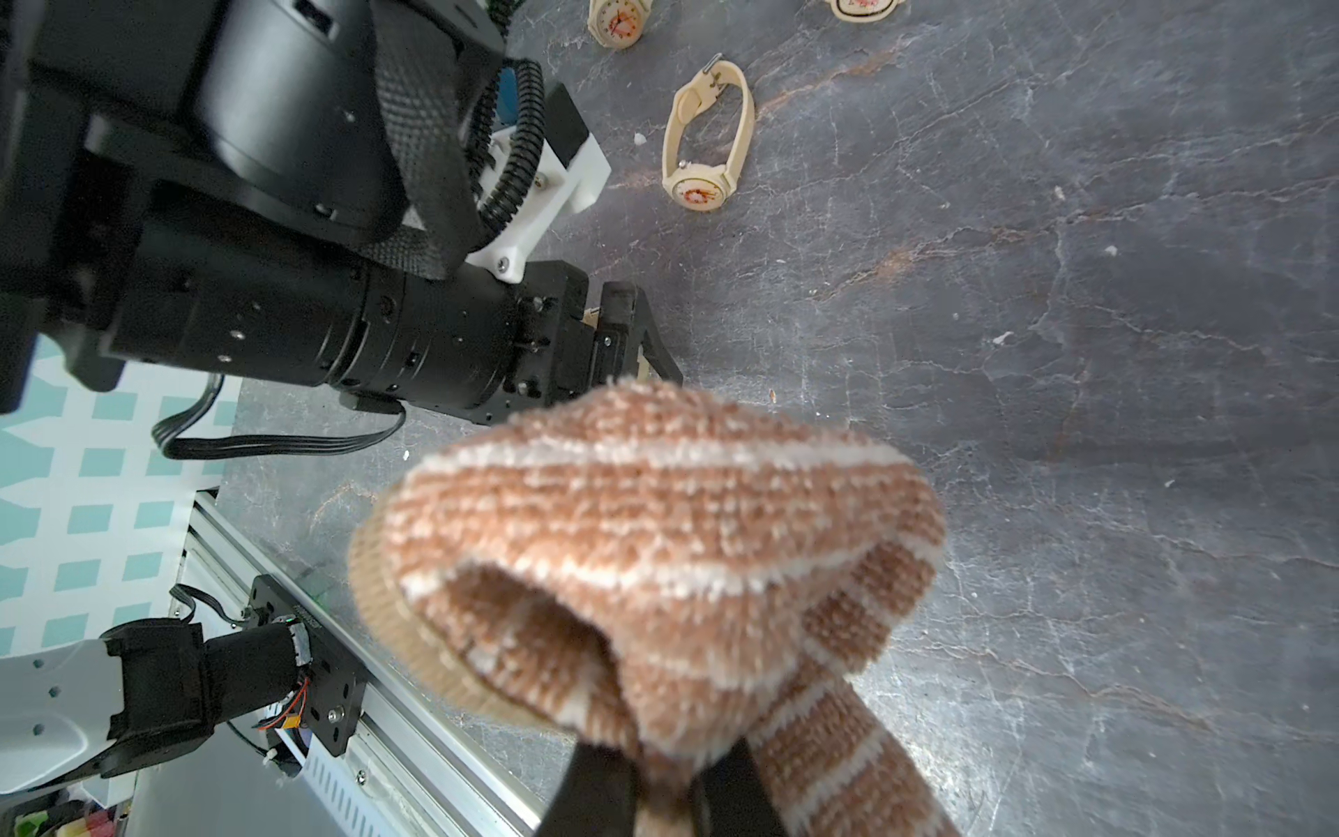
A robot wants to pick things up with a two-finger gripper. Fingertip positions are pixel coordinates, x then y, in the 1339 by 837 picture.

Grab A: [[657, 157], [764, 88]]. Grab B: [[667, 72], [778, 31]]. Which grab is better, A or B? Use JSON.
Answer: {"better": "A", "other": "slips"}

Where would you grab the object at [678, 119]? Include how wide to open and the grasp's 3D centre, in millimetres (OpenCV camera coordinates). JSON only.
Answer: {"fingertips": [[660, 137], [768, 130]], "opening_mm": 73, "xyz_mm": [31, -154, 283]}

